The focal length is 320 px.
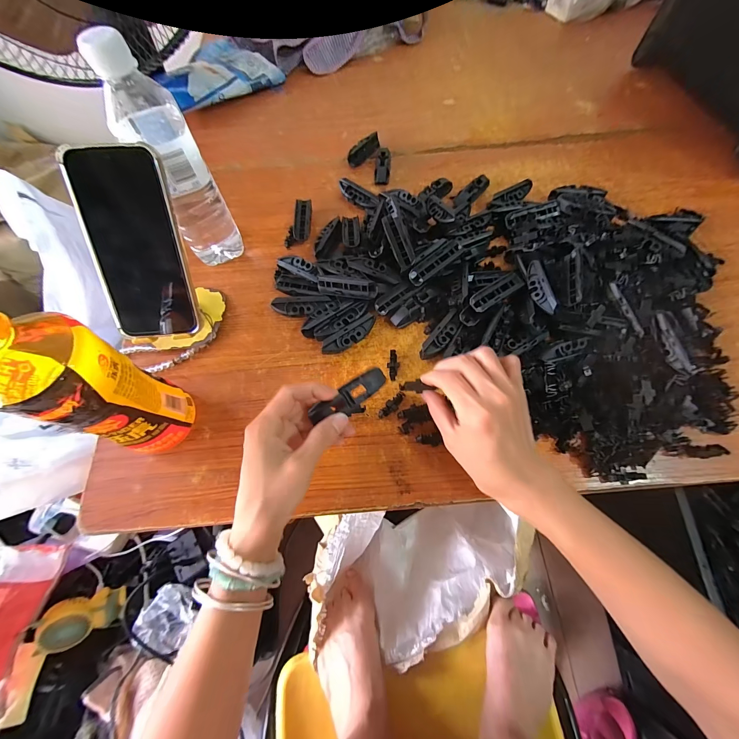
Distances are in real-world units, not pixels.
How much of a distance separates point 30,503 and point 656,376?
65.9 cm

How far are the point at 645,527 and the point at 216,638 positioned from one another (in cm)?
71.3

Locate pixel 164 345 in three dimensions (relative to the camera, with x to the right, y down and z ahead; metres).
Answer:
(-0.235, -0.028, 0.370)

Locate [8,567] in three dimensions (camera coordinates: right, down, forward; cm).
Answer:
(-52.2, 28.7, 46.7)

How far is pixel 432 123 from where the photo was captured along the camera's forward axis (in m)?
0.533

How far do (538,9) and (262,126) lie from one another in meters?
0.642

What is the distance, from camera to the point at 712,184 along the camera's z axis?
449mm

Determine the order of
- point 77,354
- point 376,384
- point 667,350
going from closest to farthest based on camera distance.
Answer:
1. point 77,354
2. point 376,384
3. point 667,350

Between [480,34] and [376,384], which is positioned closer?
[376,384]

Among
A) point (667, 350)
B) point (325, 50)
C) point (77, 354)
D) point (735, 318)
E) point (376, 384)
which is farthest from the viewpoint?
point (325, 50)

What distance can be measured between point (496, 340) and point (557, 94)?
52.1cm

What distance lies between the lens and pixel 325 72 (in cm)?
59.9

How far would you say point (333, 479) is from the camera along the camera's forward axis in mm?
314

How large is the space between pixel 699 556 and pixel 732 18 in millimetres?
802

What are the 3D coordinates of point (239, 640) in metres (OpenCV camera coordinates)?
(-0.097, 0.203, 0.241)

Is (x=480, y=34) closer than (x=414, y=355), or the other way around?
(x=414, y=355)

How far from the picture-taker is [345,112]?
55.1 cm

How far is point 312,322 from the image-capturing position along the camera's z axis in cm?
36.1

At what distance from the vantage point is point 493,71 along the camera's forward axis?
58.3 centimetres

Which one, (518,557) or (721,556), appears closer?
(518,557)

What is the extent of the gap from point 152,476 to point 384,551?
36.8 cm

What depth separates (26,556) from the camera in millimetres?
487

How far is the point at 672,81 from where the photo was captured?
0.545 meters
